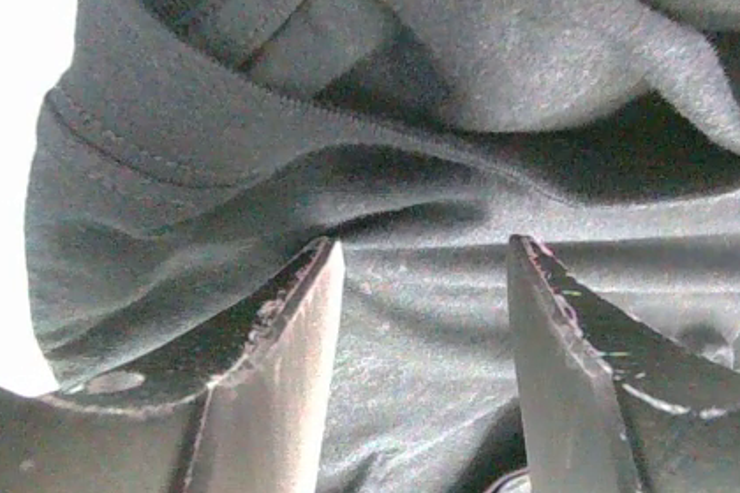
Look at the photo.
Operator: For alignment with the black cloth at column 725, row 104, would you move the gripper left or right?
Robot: Right.
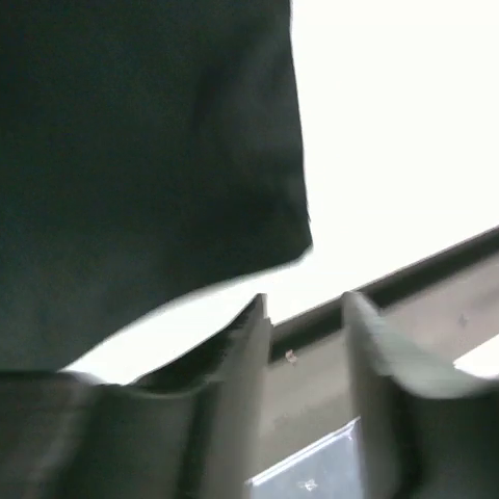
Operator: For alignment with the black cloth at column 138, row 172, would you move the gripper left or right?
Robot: Left.
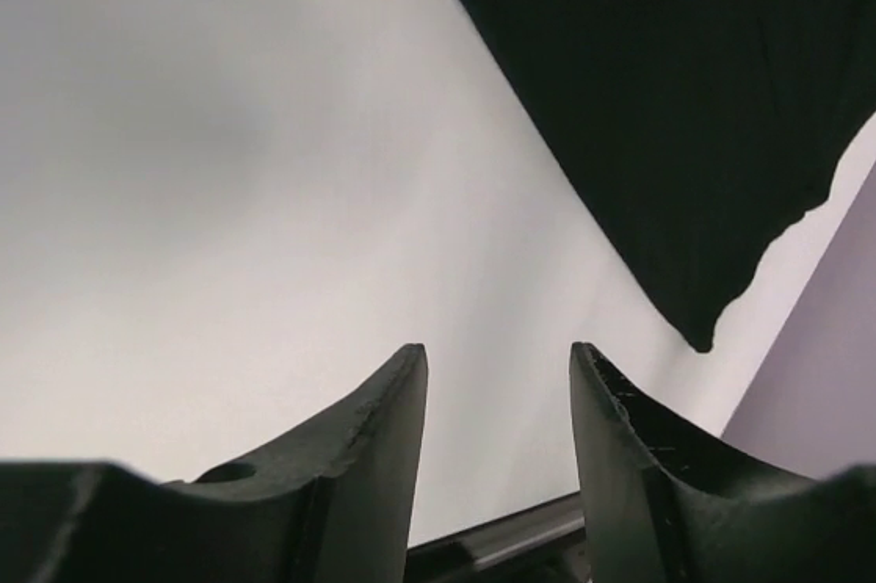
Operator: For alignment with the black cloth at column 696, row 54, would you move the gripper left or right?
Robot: Right.
